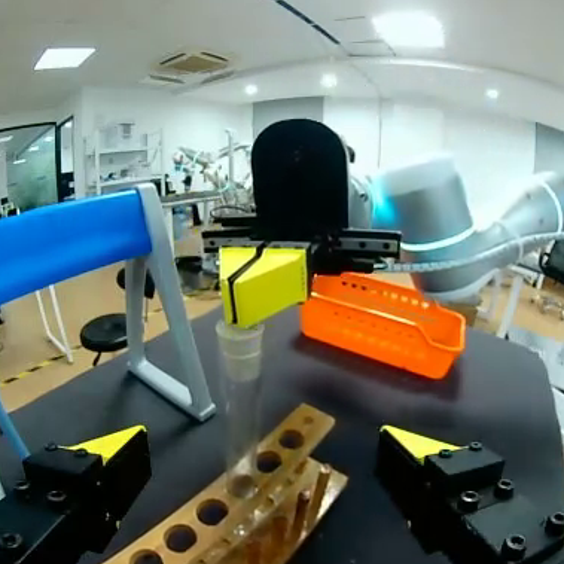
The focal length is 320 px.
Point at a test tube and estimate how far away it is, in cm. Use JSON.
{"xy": [240, 344], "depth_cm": 13.1}
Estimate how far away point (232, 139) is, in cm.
275.1
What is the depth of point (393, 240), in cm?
17.9
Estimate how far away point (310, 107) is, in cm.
485.2
